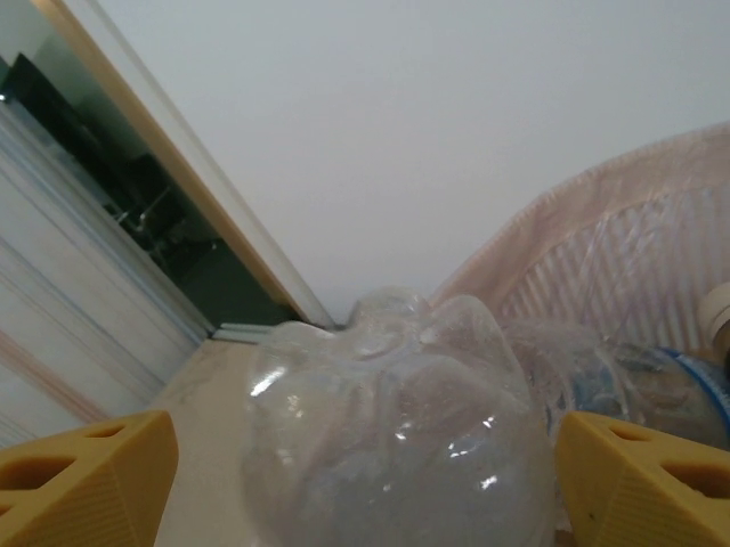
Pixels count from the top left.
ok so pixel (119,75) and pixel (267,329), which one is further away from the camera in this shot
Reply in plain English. pixel (267,329)
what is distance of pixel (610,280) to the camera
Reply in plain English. Pixel (610,280) sits about 177 millimetres away.
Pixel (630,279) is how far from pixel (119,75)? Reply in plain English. It's about 691 millimetres.
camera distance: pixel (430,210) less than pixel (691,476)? no
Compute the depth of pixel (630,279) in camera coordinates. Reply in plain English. That's 178 millimetres.
